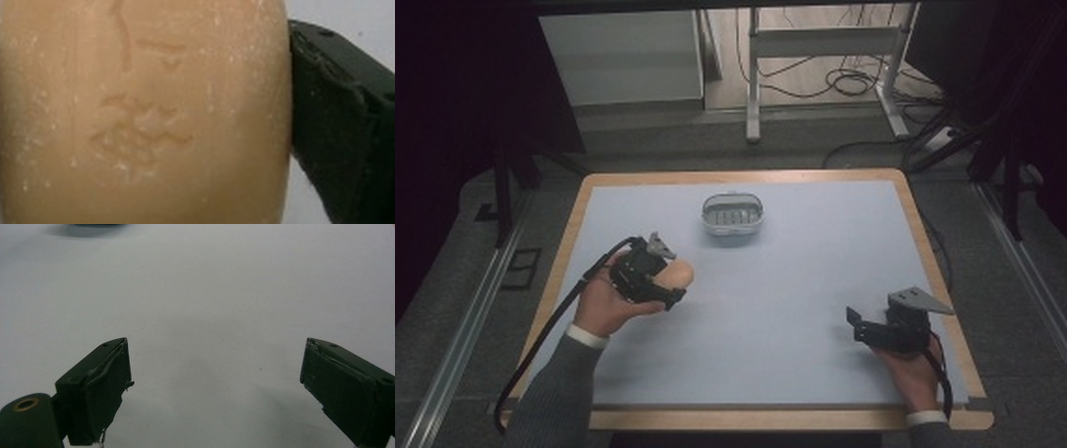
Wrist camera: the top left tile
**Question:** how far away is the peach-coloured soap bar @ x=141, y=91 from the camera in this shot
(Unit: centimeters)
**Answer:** 8.2 centimeters

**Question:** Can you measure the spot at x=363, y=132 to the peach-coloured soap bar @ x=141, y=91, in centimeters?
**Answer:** 3.6 centimeters

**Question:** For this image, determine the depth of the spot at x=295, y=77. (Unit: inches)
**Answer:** 4.0 inches

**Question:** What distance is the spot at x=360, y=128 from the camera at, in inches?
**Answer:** 3.2 inches

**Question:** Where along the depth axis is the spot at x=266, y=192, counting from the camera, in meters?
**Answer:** 0.094 meters

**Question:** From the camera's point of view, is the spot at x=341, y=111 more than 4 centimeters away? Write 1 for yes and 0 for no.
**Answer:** 1

